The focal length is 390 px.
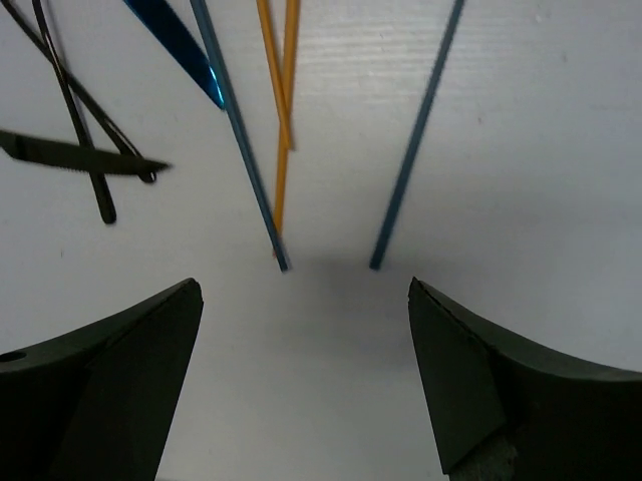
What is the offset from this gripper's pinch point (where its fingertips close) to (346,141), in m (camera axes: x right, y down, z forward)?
(0.021, -0.077, 0.077)

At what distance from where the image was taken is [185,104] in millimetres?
237

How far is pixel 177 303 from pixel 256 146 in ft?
0.447

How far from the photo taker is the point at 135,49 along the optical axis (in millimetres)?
233

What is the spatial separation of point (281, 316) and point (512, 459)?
0.203 meters

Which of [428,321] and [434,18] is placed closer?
[428,321]

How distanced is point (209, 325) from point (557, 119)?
0.249 m

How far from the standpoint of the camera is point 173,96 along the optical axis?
237 millimetres

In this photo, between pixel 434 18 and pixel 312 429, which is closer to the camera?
pixel 434 18

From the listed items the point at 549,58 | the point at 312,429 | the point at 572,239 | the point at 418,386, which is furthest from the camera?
the point at 312,429

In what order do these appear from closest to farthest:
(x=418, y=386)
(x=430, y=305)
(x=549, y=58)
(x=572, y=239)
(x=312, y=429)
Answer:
1. (x=430, y=305)
2. (x=549, y=58)
3. (x=572, y=239)
4. (x=418, y=386)
5. (x=312, y=429)

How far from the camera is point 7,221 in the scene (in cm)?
28.4

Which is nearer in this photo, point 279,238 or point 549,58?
point 549,58

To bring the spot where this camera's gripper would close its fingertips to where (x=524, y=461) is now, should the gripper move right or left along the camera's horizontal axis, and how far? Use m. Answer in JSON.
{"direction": "right", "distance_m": 0.043}

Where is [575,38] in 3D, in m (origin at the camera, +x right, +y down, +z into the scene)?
(0.127, -0.104, 0.194)

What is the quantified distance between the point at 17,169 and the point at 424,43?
10.99 inches

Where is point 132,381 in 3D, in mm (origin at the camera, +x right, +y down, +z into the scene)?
(-47, 33, 97)

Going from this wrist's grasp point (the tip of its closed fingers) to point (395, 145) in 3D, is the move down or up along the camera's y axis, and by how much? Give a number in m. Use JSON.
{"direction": "up", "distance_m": 0.074}

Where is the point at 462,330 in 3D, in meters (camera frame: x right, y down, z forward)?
(0.035, 0.021, 0.096)

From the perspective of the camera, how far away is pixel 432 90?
0.693 feet

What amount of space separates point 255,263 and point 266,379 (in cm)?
8.9

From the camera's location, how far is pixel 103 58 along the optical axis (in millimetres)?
237

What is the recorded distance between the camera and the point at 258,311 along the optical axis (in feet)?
0.880

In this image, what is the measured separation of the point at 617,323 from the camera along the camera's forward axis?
9.00 inches

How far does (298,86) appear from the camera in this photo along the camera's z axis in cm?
22.3

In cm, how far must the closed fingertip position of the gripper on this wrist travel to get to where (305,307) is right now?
11.4

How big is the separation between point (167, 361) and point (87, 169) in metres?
0.196
